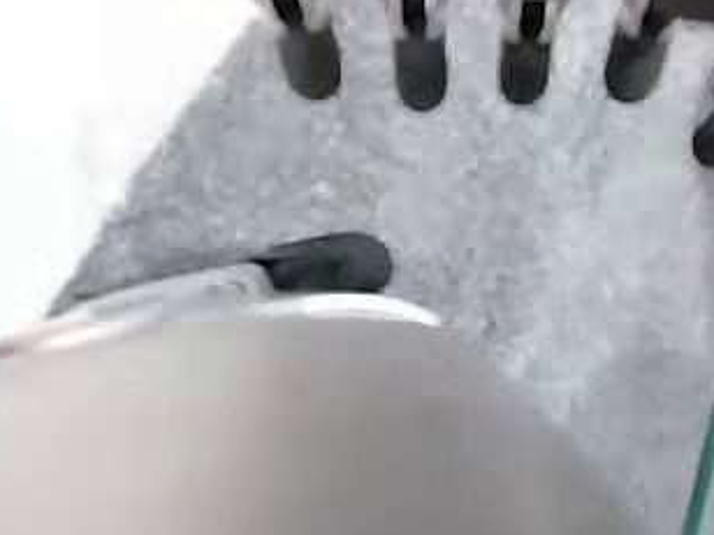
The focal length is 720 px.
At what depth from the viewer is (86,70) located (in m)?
0.67

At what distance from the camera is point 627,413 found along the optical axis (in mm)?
679

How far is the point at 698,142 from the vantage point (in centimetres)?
68.9

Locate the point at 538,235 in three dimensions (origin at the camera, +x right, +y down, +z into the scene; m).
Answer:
(0.174, -0.031, 0.676)

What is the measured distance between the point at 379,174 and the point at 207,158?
15.0 centimetres

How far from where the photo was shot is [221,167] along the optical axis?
2.186 feet

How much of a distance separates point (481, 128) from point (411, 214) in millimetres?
106

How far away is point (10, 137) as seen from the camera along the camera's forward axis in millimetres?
666

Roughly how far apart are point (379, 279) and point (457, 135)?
0.16 meters

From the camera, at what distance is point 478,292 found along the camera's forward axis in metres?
0.67

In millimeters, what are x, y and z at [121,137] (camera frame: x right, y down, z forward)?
(-200, -113, 668)

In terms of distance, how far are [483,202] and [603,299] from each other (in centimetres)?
15.3

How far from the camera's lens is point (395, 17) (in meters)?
0.14

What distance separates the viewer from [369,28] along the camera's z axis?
67.0 cm

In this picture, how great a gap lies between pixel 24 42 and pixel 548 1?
629 mm

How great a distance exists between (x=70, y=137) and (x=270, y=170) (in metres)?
0.17

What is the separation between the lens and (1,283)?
66.5 cm

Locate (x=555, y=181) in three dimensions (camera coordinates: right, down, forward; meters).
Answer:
(0.191, -0.083, 0.677)
